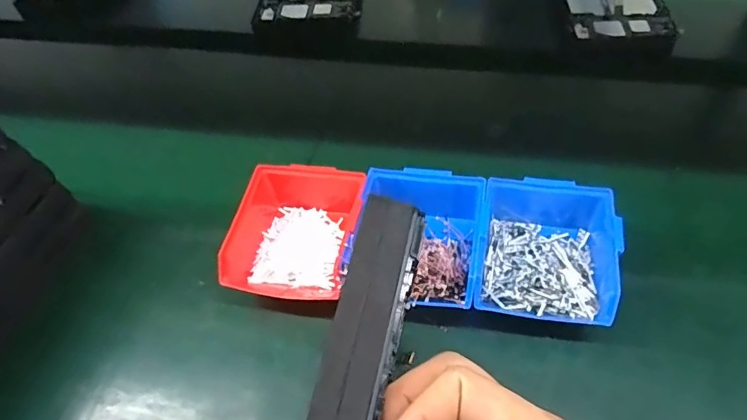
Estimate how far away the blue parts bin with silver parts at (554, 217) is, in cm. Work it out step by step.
Endpoints: (477, 251), (624, 251)
Actual size ≈ 14.3 cm
Apparent size = 624 - 477 = 147 px
Focal length ≈ 490 px
Distance from the camera = focal length · actual size / apparent size = 490 · 14.3 / 147 = 47.7 cm
